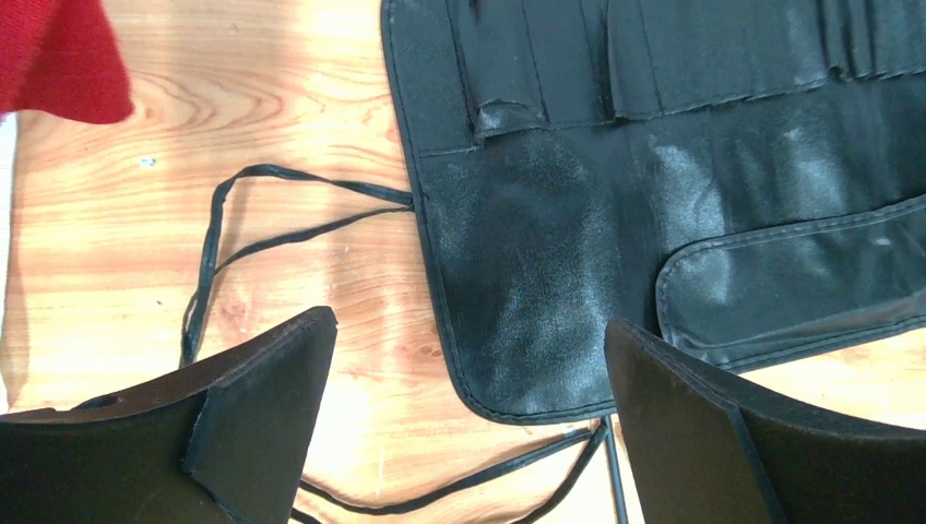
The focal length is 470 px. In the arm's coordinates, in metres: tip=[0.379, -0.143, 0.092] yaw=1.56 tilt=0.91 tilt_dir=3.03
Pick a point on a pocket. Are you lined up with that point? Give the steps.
Pocket: pixel (776, 294)
Spot straight below the gripper: (451, 310)
Error right in the image ~ 0.163 m
Error up in the image ~ 0.009 m
Image right, in the arm's axes = (cos(yaw), sin(yaw)) = (cos(1.56), sin(1.56)) = (0.011, 1.000)
Image up, in the arm's axes = (-sin(yaw), cos(yaw)) = (-1.000, 0.011)
Move = error right * image right + error up * image up = 0.163 * (0.011, 1.000) + 0.009 * (-1.000, 0.011) = (-0.007, 0.163) m
New position = tip + move = (0.379, -0.143) + (-0.007, 0.163) = (0.372, 0.020) m
Distance to move = sqrt((-0.007)**2 + 0.163**2) = 0.163 m
Lined up (within 0.02 m)? 0.163 >= 0.02, so no
